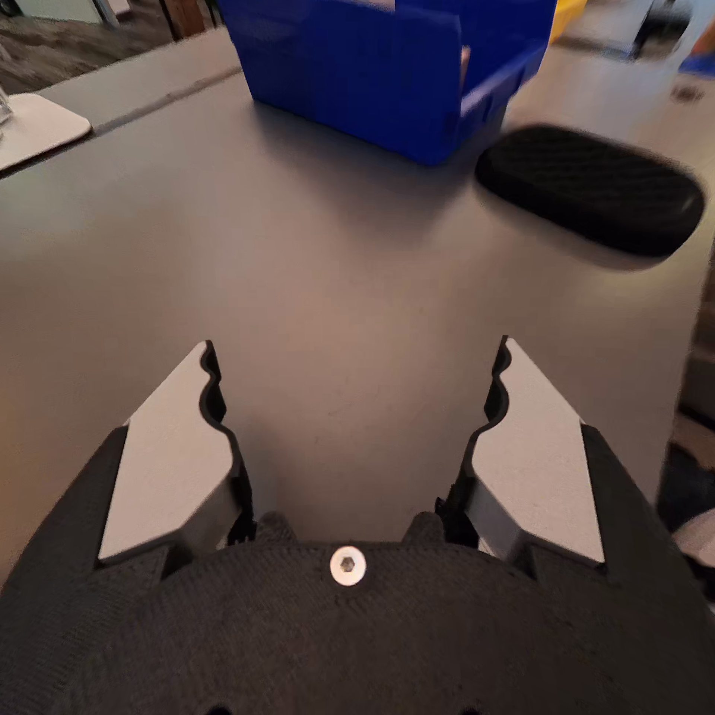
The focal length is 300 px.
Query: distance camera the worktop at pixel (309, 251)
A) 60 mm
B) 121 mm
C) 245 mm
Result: C
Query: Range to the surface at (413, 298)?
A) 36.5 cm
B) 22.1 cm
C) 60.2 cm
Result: B
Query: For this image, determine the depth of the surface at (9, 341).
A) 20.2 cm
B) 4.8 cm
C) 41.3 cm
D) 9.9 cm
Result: A
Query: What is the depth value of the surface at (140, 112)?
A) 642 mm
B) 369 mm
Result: B
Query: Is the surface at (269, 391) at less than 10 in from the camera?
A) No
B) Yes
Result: B
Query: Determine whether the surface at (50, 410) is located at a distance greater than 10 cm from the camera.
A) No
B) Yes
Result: B
